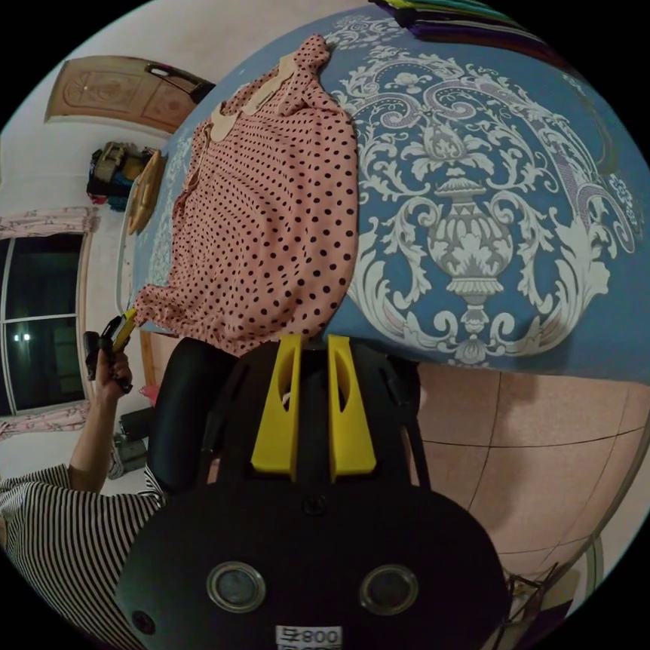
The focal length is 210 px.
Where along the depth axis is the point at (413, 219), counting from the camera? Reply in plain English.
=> The estimated depth of the point at (413, 219) from the camera is 23.5 cm.
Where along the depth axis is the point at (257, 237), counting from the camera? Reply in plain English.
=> The estimated depth of the point at (257, 237) from the camera is 36.5 cm.
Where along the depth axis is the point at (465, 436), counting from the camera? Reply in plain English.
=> The estimated depth of the point at (465, 436) from the camera is 82.7 cm.
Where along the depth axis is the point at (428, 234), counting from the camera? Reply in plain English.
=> The estimated depth of the point at (428, 234) from the camera is 22.6 cm.
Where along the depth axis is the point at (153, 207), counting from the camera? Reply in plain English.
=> The estimated depth of the point at (153, 207) from the camera is 92.3 cm.
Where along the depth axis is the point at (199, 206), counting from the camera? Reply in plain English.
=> The estimated depth of the point at (199, 206) from the camera is 52.9 cm.
